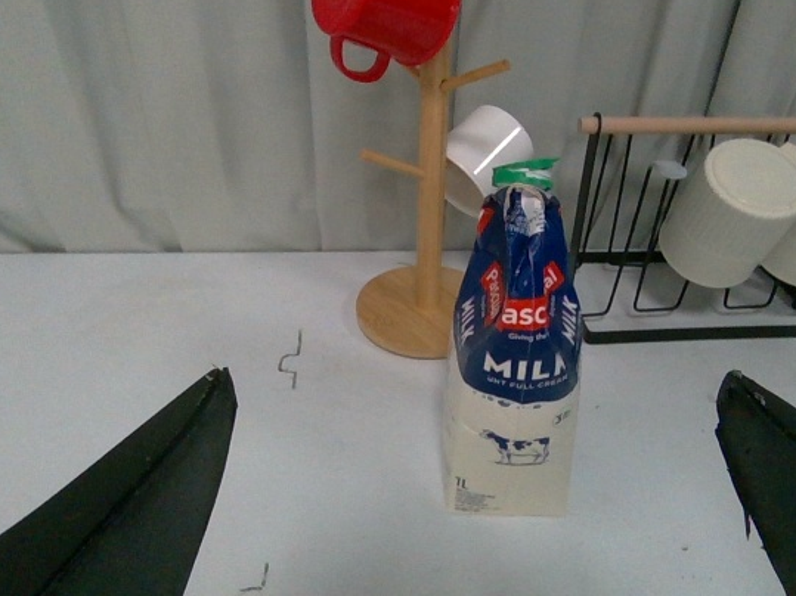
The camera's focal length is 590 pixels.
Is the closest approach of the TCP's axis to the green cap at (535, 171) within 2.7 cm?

No.

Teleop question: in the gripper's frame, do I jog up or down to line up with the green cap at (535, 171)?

Down.

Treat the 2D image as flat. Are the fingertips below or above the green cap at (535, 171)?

Below.

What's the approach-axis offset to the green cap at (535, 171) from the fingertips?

Around 192 mm.

